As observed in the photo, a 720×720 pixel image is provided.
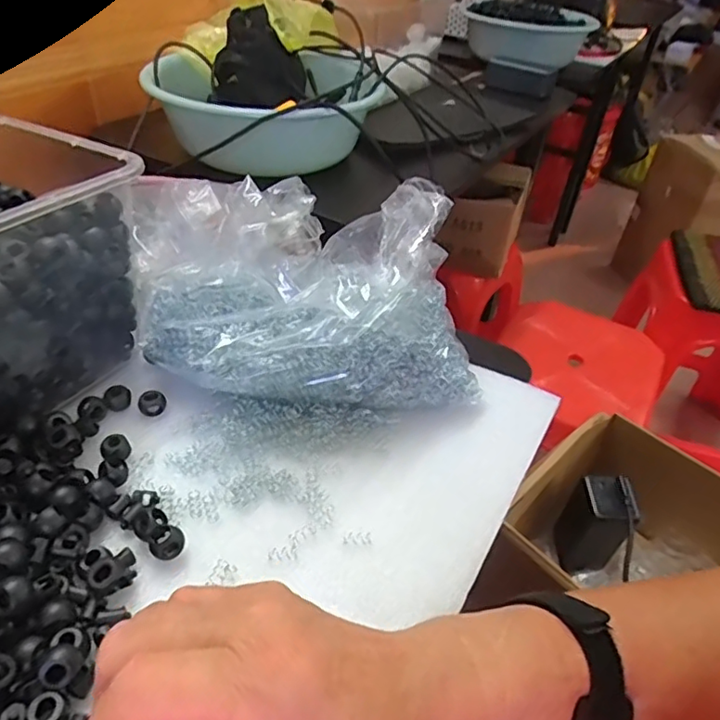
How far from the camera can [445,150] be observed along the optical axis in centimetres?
76.2

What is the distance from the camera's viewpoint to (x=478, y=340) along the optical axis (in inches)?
19.15

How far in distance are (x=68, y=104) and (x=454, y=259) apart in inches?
26.01

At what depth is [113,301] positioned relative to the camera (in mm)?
389

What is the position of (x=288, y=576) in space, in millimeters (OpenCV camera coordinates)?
(-38, 115, 307)

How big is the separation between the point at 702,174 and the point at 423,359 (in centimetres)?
167.6

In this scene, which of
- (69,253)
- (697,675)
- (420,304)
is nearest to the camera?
(697,675)

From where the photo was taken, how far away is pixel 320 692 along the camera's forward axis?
173 millimetres

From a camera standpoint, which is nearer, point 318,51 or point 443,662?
point 443,662

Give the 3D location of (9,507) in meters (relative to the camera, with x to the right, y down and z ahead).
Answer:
(-0.180, 0.076, 0.298)

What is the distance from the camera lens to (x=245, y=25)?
75.0cm

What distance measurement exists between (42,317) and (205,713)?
10.10 inches

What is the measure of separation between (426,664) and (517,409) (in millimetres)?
236

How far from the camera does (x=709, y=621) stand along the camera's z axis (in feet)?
0.91

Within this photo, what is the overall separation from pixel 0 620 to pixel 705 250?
4.171 feet

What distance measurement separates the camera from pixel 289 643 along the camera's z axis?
0.18 metres

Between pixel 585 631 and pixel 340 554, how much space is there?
12.8 centimetres

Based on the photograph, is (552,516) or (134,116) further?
(134,116)

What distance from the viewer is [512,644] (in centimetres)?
23.4

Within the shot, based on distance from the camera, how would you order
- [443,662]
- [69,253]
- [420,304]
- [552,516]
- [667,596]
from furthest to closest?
[552,516] → [420,304] → [69,253] → [667,596] → [443,662]

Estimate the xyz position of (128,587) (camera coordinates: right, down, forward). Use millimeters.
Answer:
(-119, 117, 297)

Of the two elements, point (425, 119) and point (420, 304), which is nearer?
point (420, 304)

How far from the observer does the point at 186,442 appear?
0.37m
